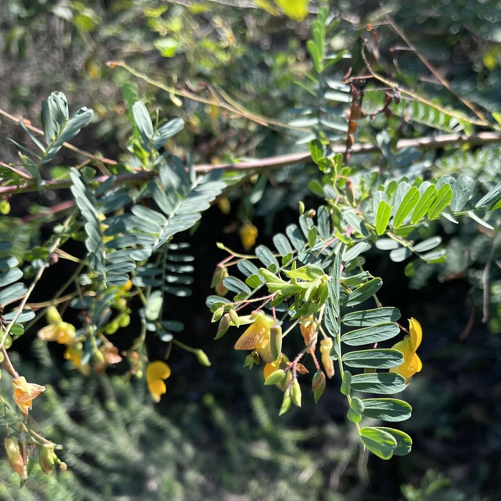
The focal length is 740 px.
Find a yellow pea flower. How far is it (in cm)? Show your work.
Location: (409, 352)
Endpoints: (406, 382), (414, 319)
Apparent size = √((414 − 406)² + (382 − 319)²) = 64 px
Real size ≈ 1.9 cm
Depth = focal length × real size / apparent size = 740 × 1.9 / 64 = 22.0 cm
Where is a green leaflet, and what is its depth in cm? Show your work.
Location: (373, 358)
Endpoints: (342, 359), (403, 357)
Apparent size = √((403 − 342)² + (359 − 357)²) = 61 px
Real size ≈ 1.7 cm
Depth = focal length × real size / apparent size = 740 × 1.7 / 61 = 20.6 cm
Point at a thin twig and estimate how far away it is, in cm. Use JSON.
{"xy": [304, 157], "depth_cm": 26.8}
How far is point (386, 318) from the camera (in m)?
0.209
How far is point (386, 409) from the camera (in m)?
0.199
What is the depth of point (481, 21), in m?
0.379
